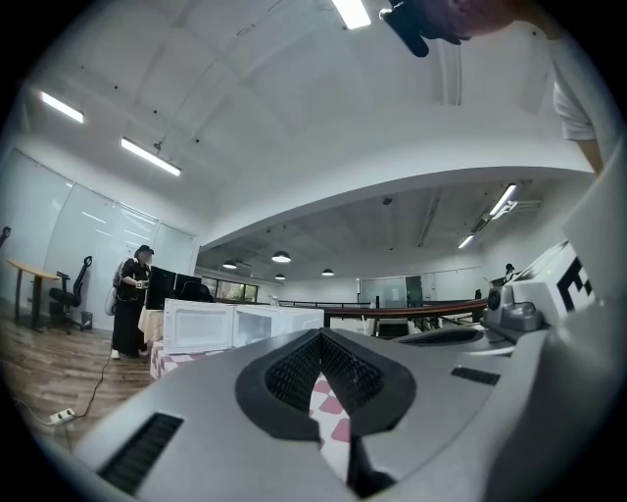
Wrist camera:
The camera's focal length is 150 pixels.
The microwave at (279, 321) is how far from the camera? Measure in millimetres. It's about 552 mm away.
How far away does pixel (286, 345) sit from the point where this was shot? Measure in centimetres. The depth is 8.0 cm.
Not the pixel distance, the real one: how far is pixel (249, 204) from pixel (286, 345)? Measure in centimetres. They're about 275.4 cm apart.
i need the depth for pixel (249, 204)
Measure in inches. 94.5 in, roughly.
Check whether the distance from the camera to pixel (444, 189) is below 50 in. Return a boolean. False
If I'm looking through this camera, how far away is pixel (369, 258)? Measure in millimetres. 5639 mm.
